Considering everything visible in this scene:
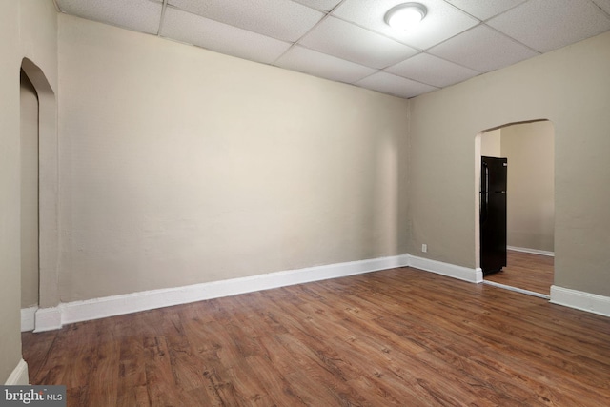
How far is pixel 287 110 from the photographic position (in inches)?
153

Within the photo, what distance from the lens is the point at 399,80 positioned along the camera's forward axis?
4.23 metres

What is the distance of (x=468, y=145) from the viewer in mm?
4168

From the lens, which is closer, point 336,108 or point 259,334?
point 259,334

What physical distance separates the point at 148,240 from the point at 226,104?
5.75 feet

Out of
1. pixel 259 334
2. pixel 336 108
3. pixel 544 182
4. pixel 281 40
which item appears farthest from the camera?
pixel 544 182

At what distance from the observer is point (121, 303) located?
2928 millimetres

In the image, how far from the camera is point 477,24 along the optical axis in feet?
9.17

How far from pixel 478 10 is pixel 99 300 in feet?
14.4

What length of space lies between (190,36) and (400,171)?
3595 millimetres

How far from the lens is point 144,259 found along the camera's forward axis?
3.06 metres

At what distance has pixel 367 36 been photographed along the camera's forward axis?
3.05 m

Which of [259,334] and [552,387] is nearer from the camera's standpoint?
[552,387]

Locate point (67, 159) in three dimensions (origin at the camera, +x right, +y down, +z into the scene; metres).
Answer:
(-2.19, -0.40, 2.72)

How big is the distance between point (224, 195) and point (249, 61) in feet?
5.50

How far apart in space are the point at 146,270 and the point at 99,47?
7.31ft

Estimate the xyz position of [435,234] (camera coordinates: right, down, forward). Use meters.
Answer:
(2.04, 0.49, 4.63)

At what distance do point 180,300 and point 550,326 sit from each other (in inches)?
143

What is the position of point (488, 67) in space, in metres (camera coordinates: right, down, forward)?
(2.33, -1.73, 3.74)

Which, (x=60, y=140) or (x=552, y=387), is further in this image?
(x=60, y=140)

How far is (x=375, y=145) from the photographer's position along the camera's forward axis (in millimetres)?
4688

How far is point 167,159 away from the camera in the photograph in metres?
3.16

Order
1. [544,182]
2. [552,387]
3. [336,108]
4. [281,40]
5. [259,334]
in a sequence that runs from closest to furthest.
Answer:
[552,387] < [259,334] < [281,40] < [336,108] < [544,182]
